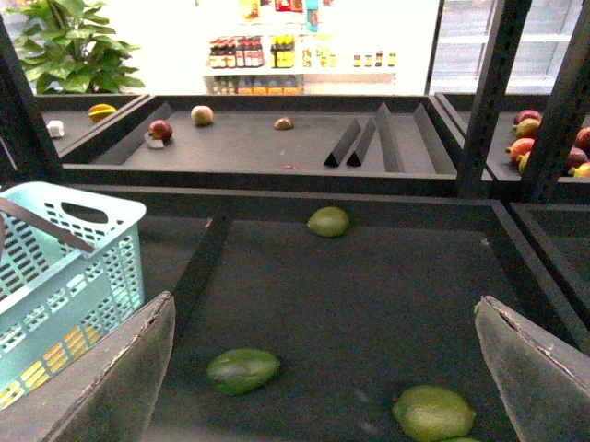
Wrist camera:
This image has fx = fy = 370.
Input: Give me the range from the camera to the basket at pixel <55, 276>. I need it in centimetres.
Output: approximately 39.1 cm
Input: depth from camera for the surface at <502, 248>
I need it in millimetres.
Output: approximately 727 mm
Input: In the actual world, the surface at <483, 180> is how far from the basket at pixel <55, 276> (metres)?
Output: approximately 0.814 m
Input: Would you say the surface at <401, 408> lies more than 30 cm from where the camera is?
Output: yes
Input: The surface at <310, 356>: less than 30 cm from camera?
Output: no
